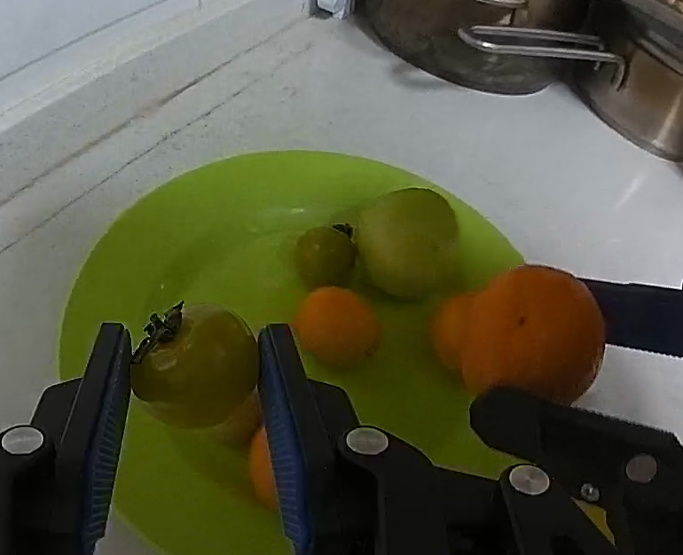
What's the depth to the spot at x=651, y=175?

Depth: 39 cm.

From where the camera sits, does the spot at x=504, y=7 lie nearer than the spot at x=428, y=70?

yes

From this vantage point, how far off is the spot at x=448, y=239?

Roughly 24 cm from the viewpoint.

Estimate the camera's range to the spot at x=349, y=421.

10 cm from the camera.

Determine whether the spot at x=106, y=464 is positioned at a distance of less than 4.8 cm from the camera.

no

